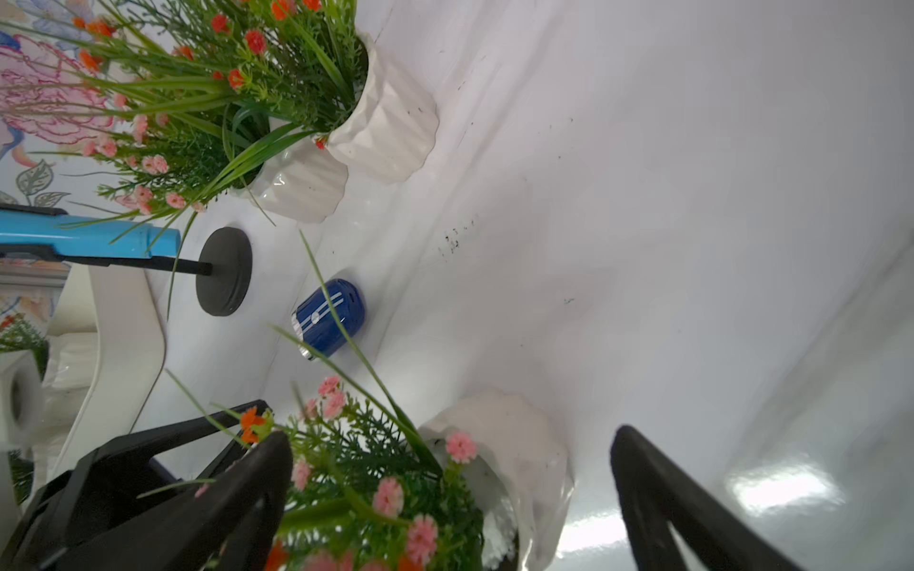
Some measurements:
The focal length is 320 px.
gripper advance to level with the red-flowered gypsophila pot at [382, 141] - 8 in
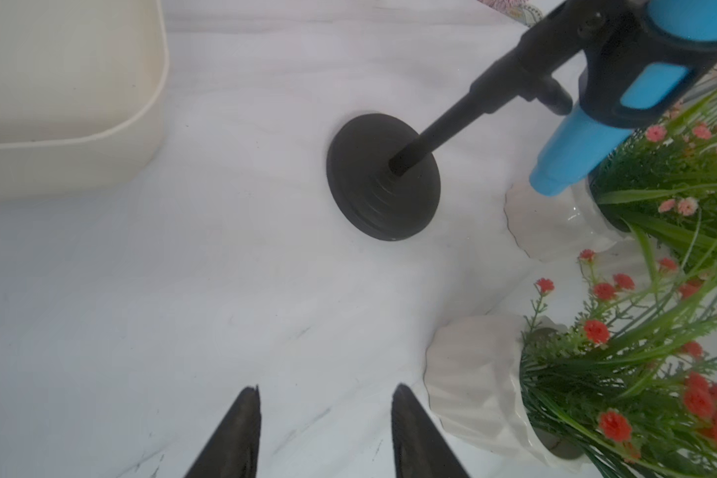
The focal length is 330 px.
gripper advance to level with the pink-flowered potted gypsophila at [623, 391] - 2 in
